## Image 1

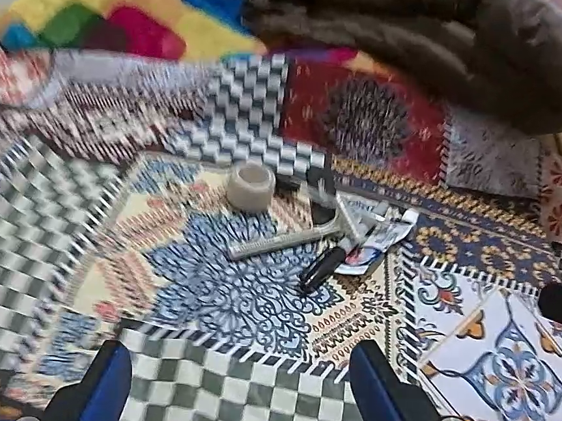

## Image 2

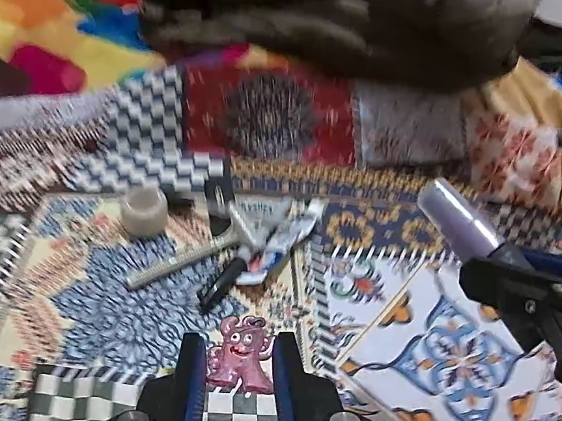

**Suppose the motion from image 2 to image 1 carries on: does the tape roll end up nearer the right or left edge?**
Right.

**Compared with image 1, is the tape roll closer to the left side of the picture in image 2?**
Yes.

